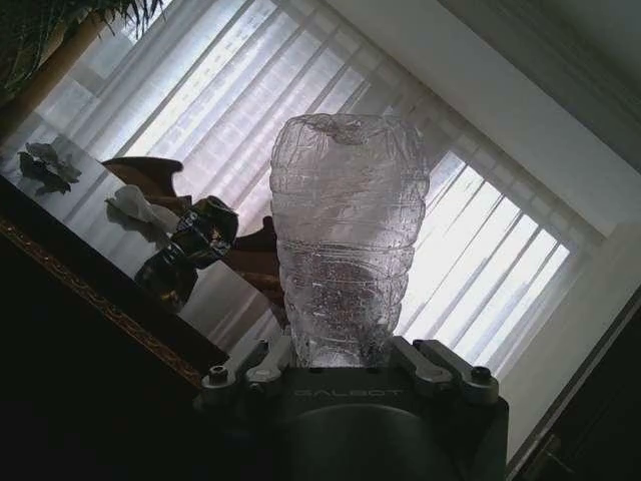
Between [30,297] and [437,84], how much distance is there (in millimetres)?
2583

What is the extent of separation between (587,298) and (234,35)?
267.9cm

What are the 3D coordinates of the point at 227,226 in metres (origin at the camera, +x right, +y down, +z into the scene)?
(-0.125, -0.023, 0.554)

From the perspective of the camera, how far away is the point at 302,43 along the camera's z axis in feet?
8.72

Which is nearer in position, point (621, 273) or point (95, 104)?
point (621, 273)

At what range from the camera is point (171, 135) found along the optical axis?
2586 mm

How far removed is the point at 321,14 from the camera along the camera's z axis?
8.747 feet

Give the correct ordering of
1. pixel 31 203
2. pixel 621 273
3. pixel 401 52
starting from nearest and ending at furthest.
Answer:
pixel 31 203, pixel 621 273, pixel 401 52

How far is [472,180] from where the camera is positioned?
8.982ft

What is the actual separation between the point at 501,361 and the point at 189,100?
2.79 meters

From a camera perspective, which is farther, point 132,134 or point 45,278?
point 132,134

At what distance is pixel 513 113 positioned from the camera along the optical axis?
7.052 feet

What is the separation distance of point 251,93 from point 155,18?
80.9 cm

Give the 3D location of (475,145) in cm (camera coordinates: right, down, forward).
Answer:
(111.6, -68.4, 274.1)

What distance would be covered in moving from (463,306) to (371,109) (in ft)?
4.87

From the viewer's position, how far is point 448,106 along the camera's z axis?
2.73 m

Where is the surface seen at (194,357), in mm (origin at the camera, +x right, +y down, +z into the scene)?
(-111, 105, 357)

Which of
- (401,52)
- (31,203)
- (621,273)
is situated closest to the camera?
(31,203)

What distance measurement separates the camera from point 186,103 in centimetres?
259.6

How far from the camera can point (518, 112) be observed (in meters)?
2.11

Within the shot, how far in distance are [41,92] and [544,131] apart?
3.02 m

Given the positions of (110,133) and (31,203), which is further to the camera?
(110,133)

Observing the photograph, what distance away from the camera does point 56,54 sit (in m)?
2.44
